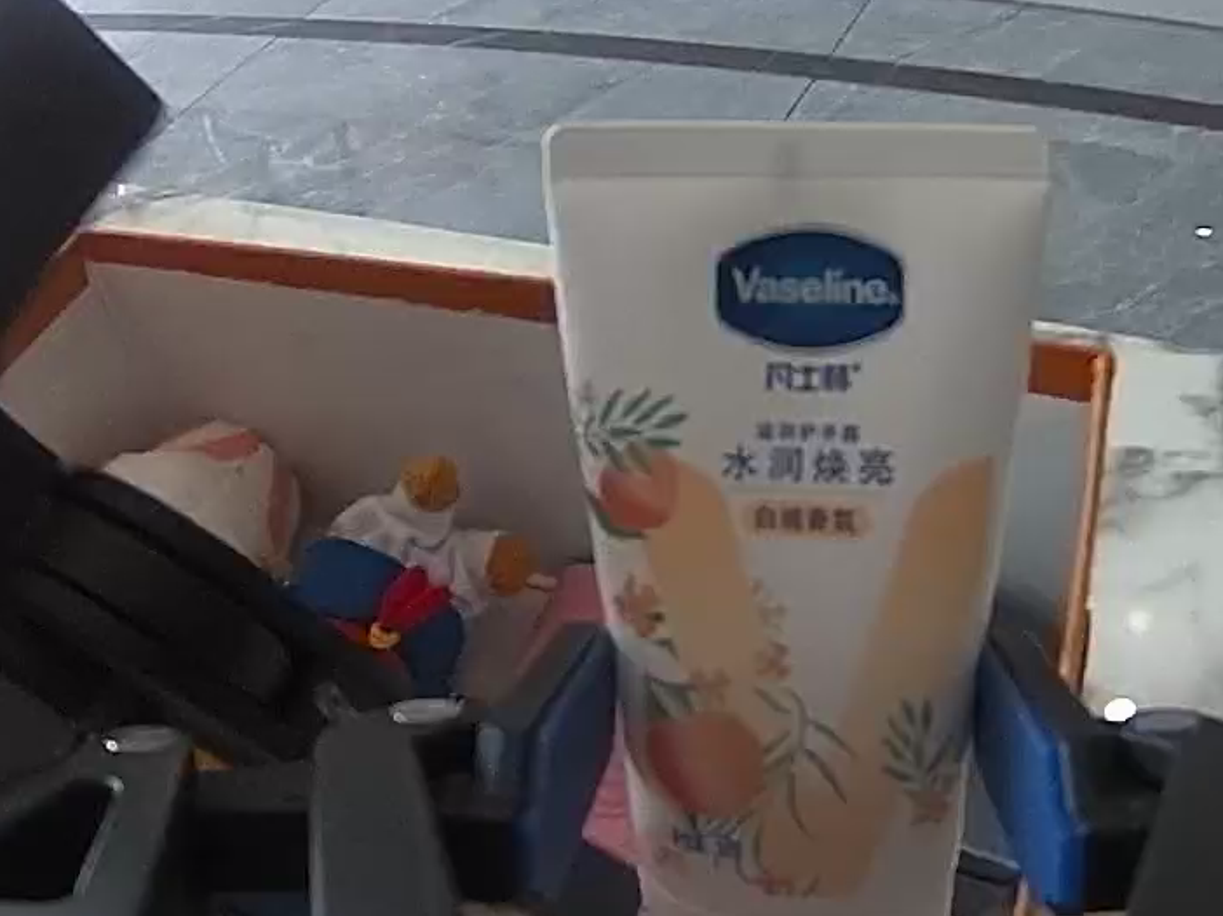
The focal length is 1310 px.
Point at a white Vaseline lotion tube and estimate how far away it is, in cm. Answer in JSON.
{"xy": [795, 317], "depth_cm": 10.7}
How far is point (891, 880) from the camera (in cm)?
13.4
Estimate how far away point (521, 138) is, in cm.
141.8
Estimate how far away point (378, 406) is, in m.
0.344
